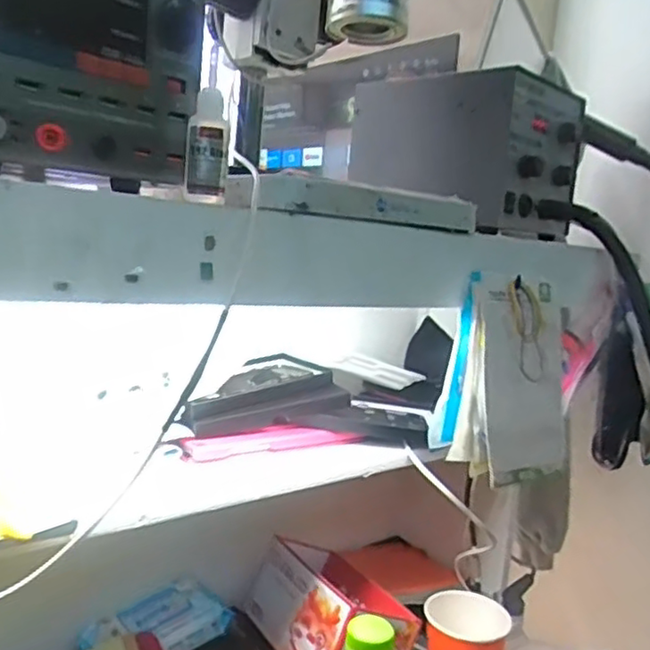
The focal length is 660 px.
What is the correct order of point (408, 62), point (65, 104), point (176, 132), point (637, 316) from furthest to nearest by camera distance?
1. point (408, 62)
2. point (637, 316)
3. point (176, 132)
4. point (65, 104)

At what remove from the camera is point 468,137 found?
2.263ft

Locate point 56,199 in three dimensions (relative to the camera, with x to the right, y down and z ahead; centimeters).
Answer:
(-13.1, -6.1, 32.1)

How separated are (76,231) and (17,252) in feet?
0.10

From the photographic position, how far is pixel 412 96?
2.392 ft

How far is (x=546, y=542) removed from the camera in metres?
1.32

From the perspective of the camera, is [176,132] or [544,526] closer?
[176,132]

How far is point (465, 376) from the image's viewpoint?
53.7 centimetres

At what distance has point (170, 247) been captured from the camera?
0.37 m

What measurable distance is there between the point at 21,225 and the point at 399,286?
0.27m

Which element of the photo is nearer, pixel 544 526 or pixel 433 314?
pixel 433 314

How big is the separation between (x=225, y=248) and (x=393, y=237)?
0.14m

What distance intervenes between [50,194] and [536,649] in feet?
2.26

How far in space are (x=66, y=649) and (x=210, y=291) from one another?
484 mm

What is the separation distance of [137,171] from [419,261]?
0.22m

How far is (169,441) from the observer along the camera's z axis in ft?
2.03

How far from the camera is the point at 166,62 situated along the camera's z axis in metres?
0.40

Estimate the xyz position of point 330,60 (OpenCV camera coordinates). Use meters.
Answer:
(0.019, -0.889, 2.211)

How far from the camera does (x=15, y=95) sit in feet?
1.11

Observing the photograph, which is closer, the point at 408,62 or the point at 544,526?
the point at 544,526

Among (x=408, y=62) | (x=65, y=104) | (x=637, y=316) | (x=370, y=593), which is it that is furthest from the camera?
(x=408, y=62)

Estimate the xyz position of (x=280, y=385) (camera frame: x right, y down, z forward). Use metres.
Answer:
(-0.048, 0.065, 0.711)

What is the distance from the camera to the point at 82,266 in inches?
13.24
